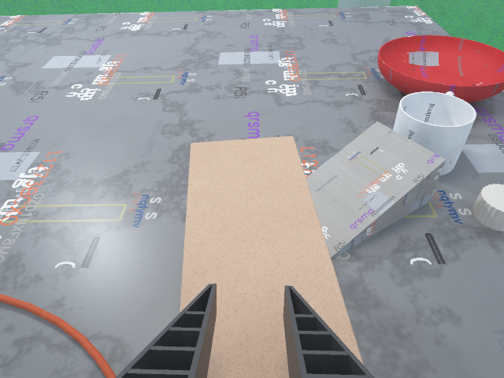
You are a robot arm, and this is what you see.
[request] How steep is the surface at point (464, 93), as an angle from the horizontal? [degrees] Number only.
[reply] 79
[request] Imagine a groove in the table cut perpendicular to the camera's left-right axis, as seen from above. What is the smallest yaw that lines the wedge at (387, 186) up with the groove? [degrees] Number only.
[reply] 58
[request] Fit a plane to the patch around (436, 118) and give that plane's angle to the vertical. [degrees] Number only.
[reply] 1
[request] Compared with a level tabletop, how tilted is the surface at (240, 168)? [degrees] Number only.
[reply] 0
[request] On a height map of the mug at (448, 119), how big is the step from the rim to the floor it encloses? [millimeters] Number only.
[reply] 53
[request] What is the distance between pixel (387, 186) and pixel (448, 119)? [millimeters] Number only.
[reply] 144
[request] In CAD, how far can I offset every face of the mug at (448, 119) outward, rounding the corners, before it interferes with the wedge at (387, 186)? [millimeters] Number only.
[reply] 16
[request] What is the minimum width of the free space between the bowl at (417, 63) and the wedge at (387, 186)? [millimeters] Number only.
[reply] 129
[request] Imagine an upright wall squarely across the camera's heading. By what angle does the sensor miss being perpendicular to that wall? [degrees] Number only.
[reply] 49
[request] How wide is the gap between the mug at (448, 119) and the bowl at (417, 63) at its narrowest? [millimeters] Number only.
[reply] 20
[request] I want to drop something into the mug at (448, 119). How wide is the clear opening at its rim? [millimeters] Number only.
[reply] 70
